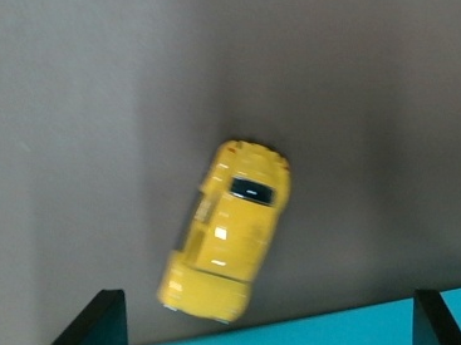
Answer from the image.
Prompt: How far should the jaws open to grab the yellow beetle car in mm? Roughly is fine. Tell me briefly.
Response: About 42 millimetres, judging by the image.

Prompt: i need the depth for the yellow beetle car
Report lengths in mm. Roughly is fine. Tell me briefly.
Response: That's 254 millimetres.

Prompt: How big is the yellow beetle car along its longest side in mm? Roughly is fine. Tell me briefly.
Response: It measures roughly 97 millimetres.

